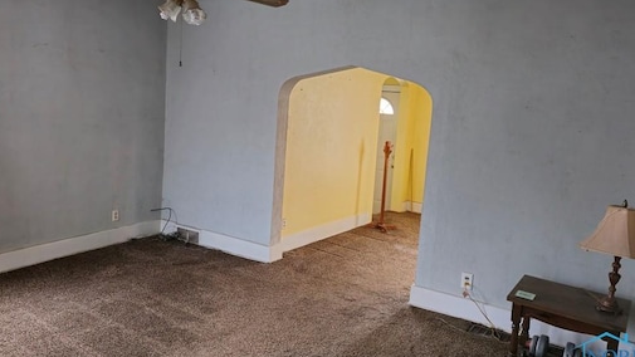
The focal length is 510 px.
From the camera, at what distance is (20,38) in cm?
414

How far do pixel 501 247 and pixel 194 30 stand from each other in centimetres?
358

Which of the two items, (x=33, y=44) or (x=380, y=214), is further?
(x=380, y=214)

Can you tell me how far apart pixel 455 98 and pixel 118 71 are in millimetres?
3225

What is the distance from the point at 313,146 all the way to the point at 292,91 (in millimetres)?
835

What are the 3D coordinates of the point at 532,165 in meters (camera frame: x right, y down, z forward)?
(1.51, -0.09, 3.61)

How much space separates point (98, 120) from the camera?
16.0 feet

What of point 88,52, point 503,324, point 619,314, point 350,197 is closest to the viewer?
point 619,314

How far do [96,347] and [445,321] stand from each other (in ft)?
8.01

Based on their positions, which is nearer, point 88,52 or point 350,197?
point 88,52

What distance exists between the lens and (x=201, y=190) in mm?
5346

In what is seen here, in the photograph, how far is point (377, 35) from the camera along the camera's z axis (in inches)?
163

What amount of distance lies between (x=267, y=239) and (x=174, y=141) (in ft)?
5.03

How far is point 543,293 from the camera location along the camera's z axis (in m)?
3.29

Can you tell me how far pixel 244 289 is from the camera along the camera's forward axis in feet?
14.0

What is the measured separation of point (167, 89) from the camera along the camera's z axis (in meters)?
5.46

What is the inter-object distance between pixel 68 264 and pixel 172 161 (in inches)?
59.4

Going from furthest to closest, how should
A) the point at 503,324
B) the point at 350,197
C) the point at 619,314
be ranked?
the point at 350,197 → the point at 503,324 → the point at 619,314

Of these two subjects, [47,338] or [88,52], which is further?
[88,52]

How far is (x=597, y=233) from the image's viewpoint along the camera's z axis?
2952 mm

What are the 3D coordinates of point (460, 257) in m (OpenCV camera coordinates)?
(1.10, 0.60, 3.95)

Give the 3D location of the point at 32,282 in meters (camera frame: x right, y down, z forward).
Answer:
(-2.28, 0.83, 4.10)

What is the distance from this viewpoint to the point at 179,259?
16.0 feet
